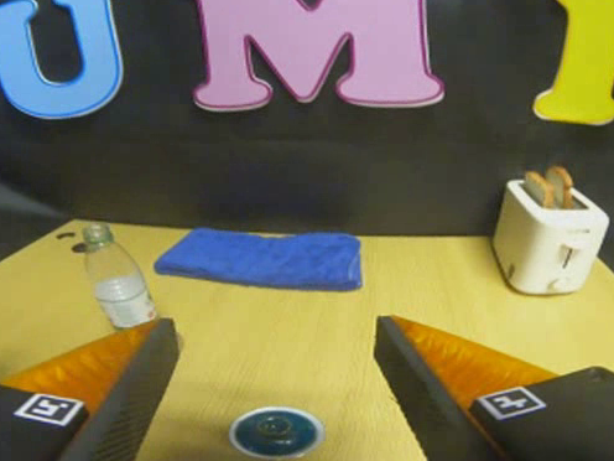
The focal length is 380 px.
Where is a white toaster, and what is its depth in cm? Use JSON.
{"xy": [549, 239], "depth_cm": 41.4}
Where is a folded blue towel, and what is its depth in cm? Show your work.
Position in the image: (260, 257)
Opposite edges: (160, 257), (360, 263)
Size in the image = sqrt((360 - 160)^2 + (263 - 257)^2) = 200 px
Physical size ≈ 35.7 cm
Distance = focal length * physical size / size in the image = 380 * 35.7 / 200 = 67.8 cm
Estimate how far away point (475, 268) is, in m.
0.59
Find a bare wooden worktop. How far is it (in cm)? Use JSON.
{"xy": [280, 348], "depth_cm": 46.0}
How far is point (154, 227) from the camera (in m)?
0.76
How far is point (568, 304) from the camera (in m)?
0.44
